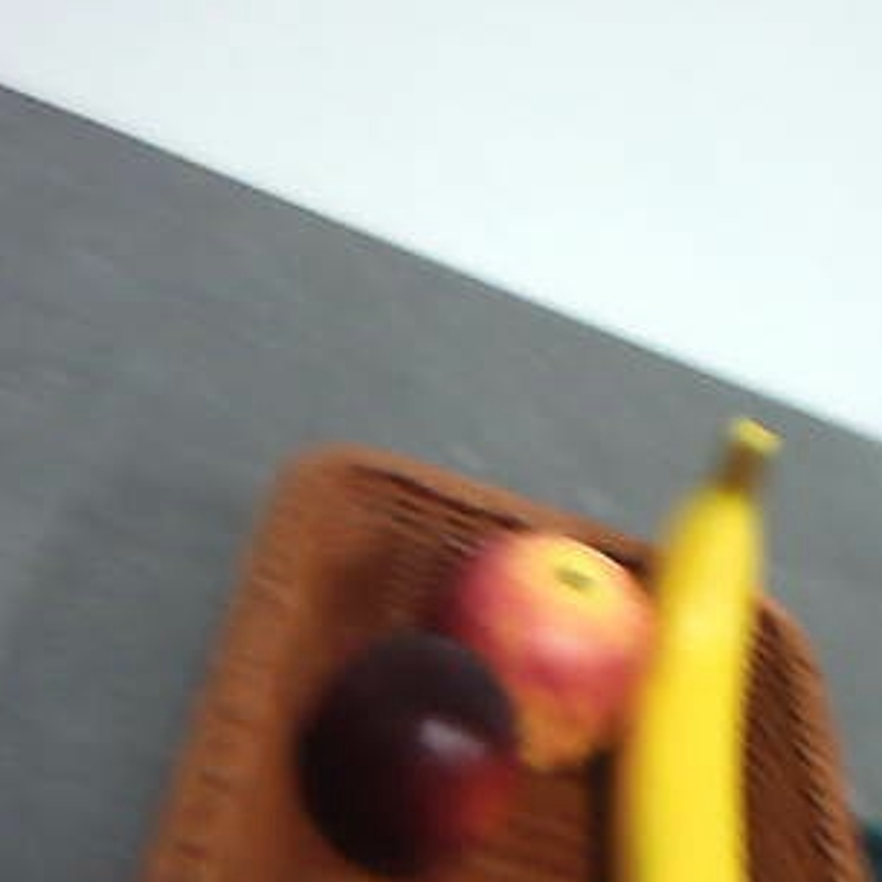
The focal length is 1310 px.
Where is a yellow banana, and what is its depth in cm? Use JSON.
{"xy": [683, 749], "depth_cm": 41.2}
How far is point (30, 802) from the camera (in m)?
0.358
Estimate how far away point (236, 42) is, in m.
0.653
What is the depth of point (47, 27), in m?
0.645
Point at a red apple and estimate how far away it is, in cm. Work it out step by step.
Pixel: (555, 613)
Opposite edges: (501, 538), (617, 729)
Size in pixels = sqrt((617 - 501)**2 + (729 - 538)**2) = 223 px
Real size ~ 7.2 cm
Depth = focal length * real size / size in pixels = 1310 * 7.2 / 223 = 42.3 cm
